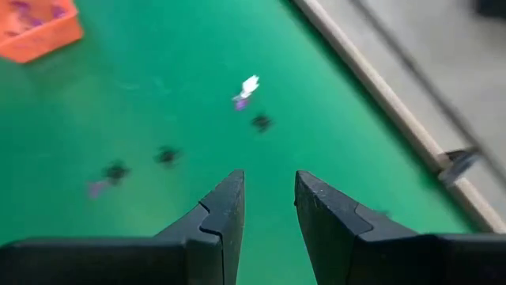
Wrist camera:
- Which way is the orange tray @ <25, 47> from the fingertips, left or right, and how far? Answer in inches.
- 11.7 in left.
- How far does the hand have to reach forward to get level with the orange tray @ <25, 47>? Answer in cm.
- 24.8 cm in the pointing direction.
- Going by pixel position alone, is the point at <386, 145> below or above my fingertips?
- The point at <386, 145> appears above the fingertips in the shot.
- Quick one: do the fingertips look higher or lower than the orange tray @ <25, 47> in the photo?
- In the photo, the fingertips appear lower than the orange tray @ <25, 47>.
